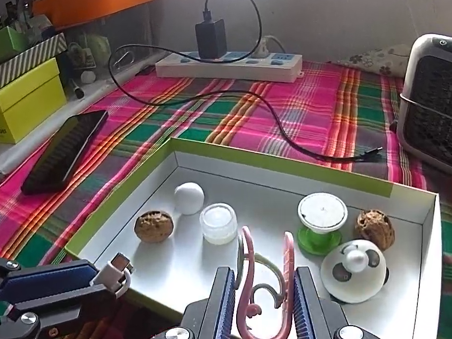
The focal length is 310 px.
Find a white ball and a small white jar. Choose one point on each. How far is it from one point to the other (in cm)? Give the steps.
White ball: at (189, 197), depth ≈ 23.4 cm
Small white jar: at (219, 223), depth ≈ 21.7 cm
Gap across the image ≈ 3.2 cm
Depth gap = 23.4 − 21.7 = 1.7 cm
Distance = √(gap across the image² + depth gap²) = √(3.2² + 1.7²) = 3.6 cm
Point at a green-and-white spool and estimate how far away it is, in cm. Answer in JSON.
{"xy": [322, 222], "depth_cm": 19.5}
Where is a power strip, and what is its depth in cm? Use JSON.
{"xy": [230, 66], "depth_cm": 45.2}
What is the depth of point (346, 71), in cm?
47.9
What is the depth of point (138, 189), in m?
0.25
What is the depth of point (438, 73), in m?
0.23
